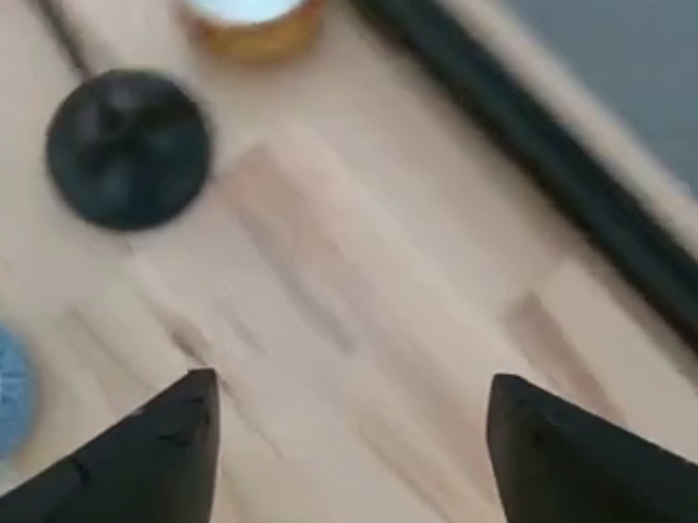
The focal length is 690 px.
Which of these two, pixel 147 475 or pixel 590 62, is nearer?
pixel 147 475

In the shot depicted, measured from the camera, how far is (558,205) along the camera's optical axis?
273 mm

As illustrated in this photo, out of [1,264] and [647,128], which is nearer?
[1,264]

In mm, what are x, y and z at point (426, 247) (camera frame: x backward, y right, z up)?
(-271, 29, 5)

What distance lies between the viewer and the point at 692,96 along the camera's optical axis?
1151 millimetres

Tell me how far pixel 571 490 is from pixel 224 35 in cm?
22.6

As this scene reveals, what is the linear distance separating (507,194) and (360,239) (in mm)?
61

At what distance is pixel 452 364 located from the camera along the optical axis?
10.30 inches

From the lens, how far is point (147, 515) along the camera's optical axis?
0.221 feet

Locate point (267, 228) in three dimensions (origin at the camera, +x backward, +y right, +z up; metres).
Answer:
(-0.271, -0.033, 0.013)

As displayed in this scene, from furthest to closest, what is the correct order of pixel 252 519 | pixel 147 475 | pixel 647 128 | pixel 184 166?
pixel 647 128 → pixel 184 166 → pixel 252 519 → pixel 147 475

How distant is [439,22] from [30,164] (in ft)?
0.572

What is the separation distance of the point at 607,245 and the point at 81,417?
0.208 m

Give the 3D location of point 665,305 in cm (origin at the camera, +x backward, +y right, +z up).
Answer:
(-26.3, 11.6, -1.6)

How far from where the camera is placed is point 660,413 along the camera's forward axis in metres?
0.261

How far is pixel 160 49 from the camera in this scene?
28.6 cm

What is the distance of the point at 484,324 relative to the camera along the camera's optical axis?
26.6 centimetres

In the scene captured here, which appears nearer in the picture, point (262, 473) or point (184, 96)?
point (262, 473)

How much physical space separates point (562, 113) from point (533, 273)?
6.2 centimetres

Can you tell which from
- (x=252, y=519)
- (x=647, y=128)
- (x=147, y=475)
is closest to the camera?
(x=147, y=475)

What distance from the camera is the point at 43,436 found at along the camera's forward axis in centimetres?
24.9

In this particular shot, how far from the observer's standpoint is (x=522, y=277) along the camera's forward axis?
270 millimetres

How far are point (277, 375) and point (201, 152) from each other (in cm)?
9.3
